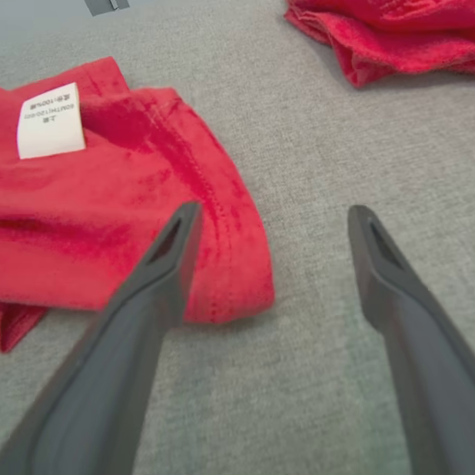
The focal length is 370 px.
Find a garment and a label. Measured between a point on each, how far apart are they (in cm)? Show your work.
Garment: pixel (1, 235), depth ~ 13.1 cm
Label: pixel (50, 122), depth ~ 15.3 cm
Difference across the image ~ 4.5 cm
Depth difference = 15.3 - 13.1 = 2.2 cm
Distance = sqrt(difference across the image**2 + depth difference**2) = sqrt(4.5**2 + 2.2**2) = 5.0 cm
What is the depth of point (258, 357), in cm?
11.1
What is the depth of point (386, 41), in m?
0.179
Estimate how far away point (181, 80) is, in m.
0.212
